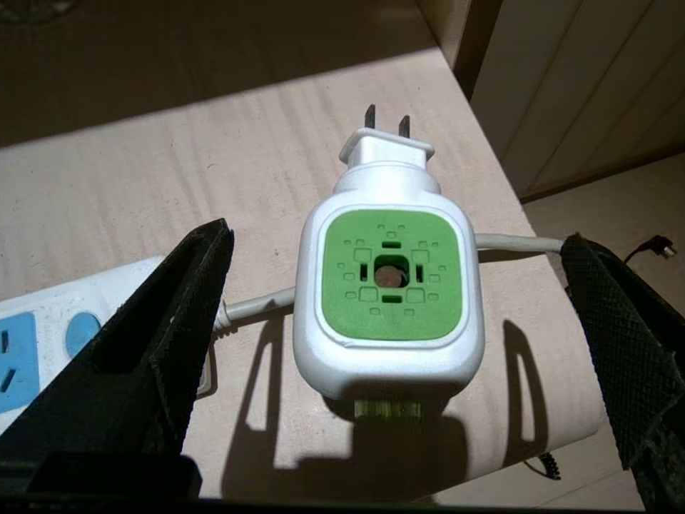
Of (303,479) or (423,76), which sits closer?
(303,479)

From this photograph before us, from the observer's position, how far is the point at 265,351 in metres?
0.207

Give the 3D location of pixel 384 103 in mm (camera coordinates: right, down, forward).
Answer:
(24, -86, 259)

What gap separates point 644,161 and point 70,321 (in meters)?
1.322

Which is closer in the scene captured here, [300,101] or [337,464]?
[337,464]

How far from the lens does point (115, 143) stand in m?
0.252

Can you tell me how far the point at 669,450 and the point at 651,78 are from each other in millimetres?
928

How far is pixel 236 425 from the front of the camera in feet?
0.638

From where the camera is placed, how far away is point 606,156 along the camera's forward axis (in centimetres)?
103.8

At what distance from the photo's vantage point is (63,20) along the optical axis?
29.0 centimetres

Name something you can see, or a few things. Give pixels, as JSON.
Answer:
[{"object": "thin white cord", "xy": [519, 243]}]

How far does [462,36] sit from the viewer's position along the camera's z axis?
0.811 ft

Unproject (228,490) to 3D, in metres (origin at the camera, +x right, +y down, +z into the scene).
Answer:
(-0.045, 0.092, 0.184)

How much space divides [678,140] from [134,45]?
1239 mm

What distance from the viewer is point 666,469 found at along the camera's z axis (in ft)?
0.242

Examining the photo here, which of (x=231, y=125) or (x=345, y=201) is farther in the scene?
(x=231, y=125)

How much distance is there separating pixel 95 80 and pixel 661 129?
1129 mm

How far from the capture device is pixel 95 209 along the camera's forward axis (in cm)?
23.7
